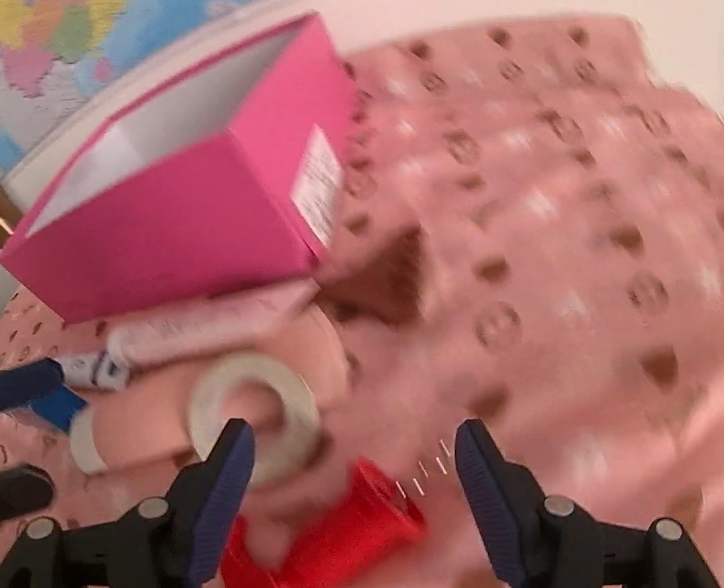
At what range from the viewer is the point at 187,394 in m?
0.183

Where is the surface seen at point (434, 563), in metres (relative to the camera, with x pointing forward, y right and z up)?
(0.116, 0.026, -0.092)

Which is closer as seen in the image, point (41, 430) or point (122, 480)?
point (122, 480)

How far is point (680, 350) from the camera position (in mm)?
133

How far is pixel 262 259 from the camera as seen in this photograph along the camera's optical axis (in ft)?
0.761

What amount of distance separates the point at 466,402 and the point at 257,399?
92mm

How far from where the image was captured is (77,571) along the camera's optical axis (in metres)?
0.051

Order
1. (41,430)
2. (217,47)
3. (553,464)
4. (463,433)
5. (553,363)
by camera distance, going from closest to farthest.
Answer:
(463,433), (553,464), (553,363), (41,430), (217,47)

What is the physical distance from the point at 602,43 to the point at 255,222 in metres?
0.361

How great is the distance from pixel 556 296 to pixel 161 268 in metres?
0.234

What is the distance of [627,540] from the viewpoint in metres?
0.058

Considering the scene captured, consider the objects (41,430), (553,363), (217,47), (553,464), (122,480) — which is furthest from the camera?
(217,47)

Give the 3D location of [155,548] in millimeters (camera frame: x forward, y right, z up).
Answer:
(60, -40, -48)

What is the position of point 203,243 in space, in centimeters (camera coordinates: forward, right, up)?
(22.3, -9.1, 3.0)

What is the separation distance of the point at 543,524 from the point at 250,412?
14.0cm

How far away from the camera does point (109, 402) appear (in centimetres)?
19.2

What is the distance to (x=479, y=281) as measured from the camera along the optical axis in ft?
0.642

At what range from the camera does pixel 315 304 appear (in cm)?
22.0

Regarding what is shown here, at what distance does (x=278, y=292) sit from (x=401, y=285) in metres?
0.061

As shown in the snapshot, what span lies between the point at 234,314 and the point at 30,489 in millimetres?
121

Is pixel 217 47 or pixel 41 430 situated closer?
pixel 41 430

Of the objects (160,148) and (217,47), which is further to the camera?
(160,148)

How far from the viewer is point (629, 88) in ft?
0.912
